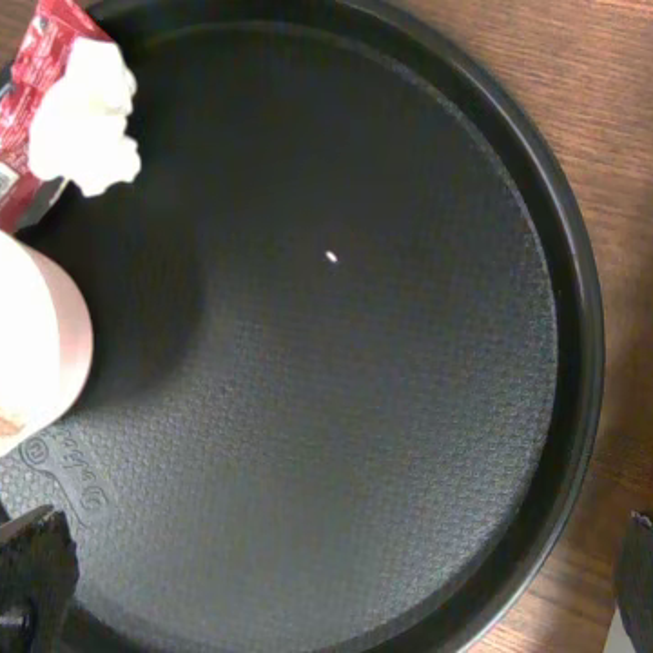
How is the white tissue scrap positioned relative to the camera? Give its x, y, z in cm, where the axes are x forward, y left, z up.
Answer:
28.3, 12.7, 8.4
